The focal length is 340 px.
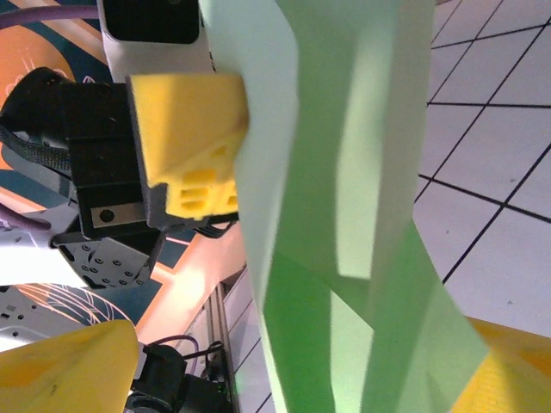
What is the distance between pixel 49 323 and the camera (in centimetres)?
39.6

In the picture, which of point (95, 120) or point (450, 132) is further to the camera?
point (450, 132)

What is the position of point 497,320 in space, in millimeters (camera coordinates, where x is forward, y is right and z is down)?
(255, 168, 84)

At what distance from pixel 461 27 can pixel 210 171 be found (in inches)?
21.76

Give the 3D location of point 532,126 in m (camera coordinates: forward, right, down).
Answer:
(0.313, 0.239, -0.077)

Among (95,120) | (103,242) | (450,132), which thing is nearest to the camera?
(95,120)

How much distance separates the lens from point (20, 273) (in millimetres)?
284

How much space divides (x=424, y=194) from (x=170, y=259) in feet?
1.86

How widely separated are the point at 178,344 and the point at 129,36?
2.592 ft

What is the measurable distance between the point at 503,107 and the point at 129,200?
379 mm

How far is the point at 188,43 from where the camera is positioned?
0.17 meters

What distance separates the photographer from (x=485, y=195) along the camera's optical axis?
318 mm

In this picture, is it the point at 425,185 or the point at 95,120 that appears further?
the point at 425,185

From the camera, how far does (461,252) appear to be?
1.016 feet

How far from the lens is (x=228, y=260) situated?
2.612ft

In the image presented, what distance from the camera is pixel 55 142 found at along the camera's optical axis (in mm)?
200

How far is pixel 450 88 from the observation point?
1.457 feet
